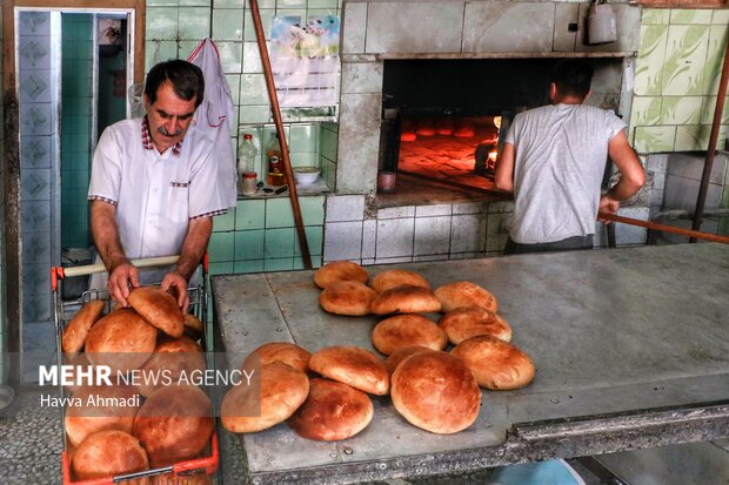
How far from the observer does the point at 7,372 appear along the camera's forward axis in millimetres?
4566

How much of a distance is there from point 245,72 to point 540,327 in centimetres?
265

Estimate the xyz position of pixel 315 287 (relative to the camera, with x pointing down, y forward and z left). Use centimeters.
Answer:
(16, 292, 18)

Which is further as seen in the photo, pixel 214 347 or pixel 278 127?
pixel 278 127

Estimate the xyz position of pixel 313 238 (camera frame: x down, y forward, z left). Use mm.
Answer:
(-22, 5004, 320)

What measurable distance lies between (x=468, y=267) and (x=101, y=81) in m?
4.44

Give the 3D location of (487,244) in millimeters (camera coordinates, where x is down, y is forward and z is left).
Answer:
(16, 5406, -830)

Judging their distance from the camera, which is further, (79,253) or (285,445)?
(79,253)

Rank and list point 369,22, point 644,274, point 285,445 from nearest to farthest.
1. point 285,445
2. point 644,274
3. point 369,22

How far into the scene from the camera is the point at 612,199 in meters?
4.28

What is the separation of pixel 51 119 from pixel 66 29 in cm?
129

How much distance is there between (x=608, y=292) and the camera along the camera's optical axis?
9.82 ft

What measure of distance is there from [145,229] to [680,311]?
2.14 meters

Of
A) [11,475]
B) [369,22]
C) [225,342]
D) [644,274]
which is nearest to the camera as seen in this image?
[225,342]

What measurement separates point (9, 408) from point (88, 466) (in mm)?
2831

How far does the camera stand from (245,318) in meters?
2.62

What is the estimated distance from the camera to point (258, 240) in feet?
16.1

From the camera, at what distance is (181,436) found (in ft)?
6.72

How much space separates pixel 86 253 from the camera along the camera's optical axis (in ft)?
19.0

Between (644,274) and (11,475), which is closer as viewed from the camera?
(644,274)

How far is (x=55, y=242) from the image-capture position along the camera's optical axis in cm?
521

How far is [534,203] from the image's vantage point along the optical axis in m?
4.19

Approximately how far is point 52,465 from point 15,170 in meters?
1.55
